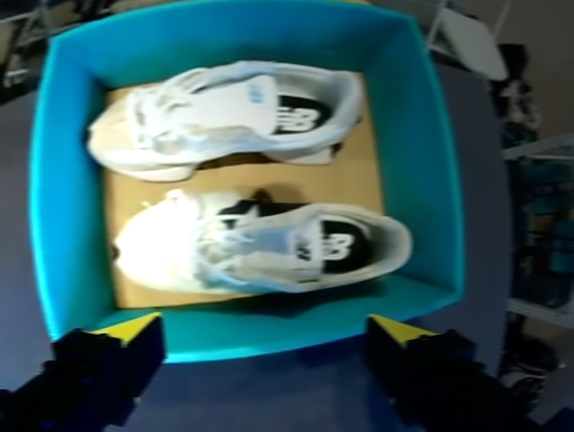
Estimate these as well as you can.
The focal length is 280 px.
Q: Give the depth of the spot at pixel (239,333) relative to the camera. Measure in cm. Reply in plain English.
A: Estimated at 21.8 cm.
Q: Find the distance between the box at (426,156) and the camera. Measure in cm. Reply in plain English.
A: The depth is 26.0 cm.
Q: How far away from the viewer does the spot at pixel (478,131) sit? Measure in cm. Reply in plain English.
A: Close to 41.0 cm.
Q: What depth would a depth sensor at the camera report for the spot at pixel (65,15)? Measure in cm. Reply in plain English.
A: Close to 89.6 cm.
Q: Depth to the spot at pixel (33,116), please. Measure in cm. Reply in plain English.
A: 27.2 cm.
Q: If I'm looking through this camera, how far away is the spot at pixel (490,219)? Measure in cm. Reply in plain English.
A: Approximately 40.5 cm.
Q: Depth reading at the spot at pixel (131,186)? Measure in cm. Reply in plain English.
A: It's 29.8 cm away.
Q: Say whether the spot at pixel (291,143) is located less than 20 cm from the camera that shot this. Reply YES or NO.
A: NO.
